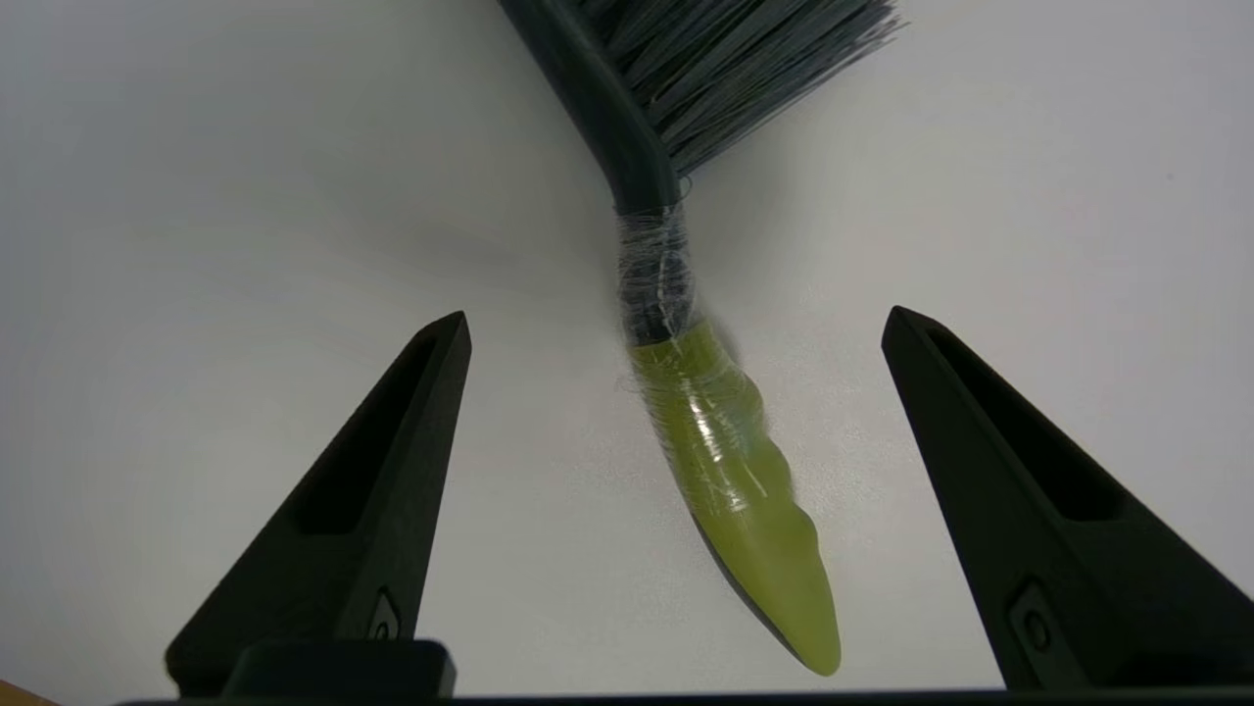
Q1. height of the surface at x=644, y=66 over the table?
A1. Its height is 1.4 in.

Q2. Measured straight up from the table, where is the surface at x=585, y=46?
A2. It's 1.6 in up.

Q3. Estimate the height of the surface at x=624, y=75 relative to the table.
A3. It's 1.4 in up.

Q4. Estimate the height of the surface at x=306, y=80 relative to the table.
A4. It's 0.0 in up.

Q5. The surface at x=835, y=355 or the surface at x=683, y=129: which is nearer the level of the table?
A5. It's the surface at x=835, y=355.

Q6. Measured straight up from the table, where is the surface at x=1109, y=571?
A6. Its height is 4.6 in.

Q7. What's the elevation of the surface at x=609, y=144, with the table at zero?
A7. It's 1.4 in up.

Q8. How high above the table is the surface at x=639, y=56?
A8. It's 1.4 in up.

